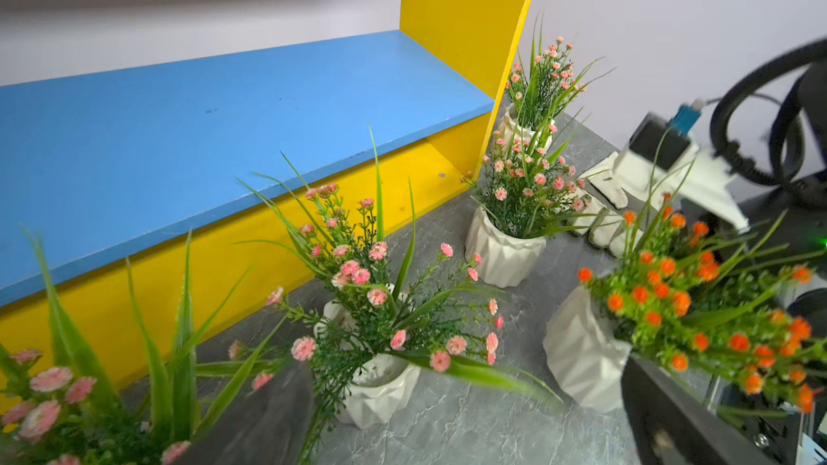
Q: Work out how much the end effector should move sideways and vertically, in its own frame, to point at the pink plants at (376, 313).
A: 5.4 centimetres left, 6.8 centimetres down
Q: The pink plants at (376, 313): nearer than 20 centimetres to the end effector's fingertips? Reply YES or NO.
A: YES
